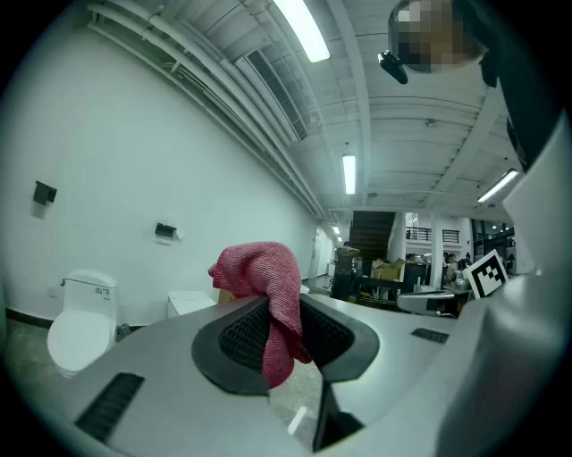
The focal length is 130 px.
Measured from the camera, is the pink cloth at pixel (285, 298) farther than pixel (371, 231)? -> No.
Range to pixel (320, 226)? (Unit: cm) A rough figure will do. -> 487 cm.
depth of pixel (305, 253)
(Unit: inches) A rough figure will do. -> 159 in.
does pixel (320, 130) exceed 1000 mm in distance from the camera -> Yes.
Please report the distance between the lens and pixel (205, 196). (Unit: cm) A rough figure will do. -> 136 cm.
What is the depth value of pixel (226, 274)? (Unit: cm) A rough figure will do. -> 11 cm.
